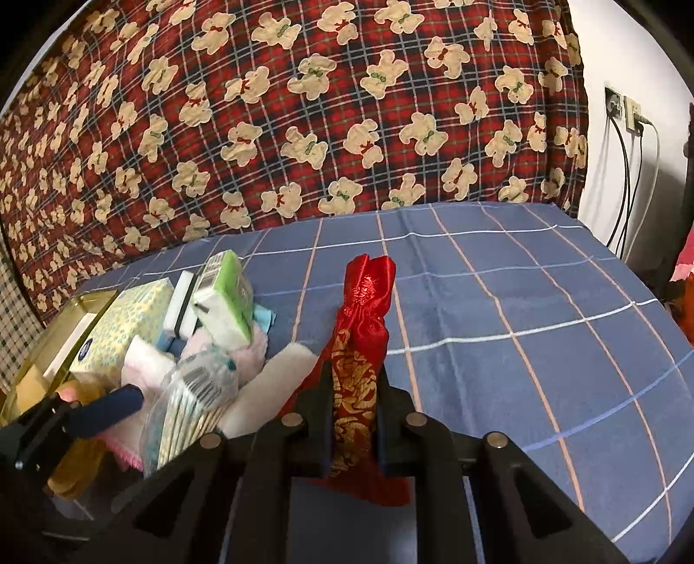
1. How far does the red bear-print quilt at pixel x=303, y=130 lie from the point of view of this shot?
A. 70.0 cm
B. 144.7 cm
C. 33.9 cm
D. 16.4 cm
C. 33.9 cm
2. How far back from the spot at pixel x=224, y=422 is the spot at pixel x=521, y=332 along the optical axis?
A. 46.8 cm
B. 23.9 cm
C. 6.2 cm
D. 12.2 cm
C. 6.2 cm
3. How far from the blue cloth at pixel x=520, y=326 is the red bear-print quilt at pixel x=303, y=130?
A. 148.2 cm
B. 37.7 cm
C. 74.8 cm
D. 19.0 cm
B. 37.7 cm
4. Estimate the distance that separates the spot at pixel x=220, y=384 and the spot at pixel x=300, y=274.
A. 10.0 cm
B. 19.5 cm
B. 19.5 cm
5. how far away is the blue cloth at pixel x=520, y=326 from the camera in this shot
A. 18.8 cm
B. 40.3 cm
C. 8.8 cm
A. 18.8 cm
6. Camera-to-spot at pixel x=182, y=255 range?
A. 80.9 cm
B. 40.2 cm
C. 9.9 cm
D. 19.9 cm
B. 40.2 cm
